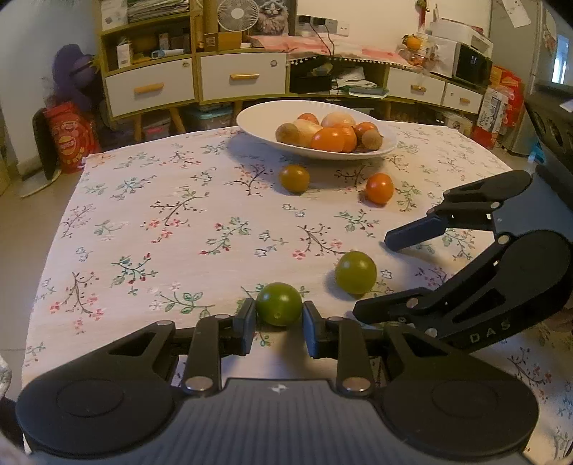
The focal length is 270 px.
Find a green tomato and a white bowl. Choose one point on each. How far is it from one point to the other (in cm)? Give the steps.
Green tomato: at (279, 302), depth ≈ 15.0 cm
White bowl: at (259, 120), depth ≈ 34.2 cm
Difference in the image plane ≈ 20.8 cm
Depth difference = 34.2 − 15.0 = 19.2 cm
Distance = √(difference in the image plane² + depth difference²) = √(20.8² + 19.2²) = 28.3 cm
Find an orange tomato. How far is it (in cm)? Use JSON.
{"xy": [379, 186], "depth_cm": 25.1}
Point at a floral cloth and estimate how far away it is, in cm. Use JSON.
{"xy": [176, 228], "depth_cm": 22.1}
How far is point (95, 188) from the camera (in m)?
0.26
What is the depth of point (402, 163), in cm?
32.9
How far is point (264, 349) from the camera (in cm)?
15.1
